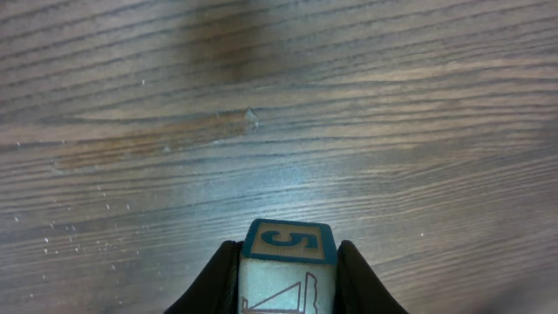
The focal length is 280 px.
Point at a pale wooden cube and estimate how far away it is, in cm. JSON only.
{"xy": [288, 269], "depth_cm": 7.8}
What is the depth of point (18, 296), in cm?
21.8
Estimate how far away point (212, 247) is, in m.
0.218
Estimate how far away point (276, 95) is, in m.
0.168
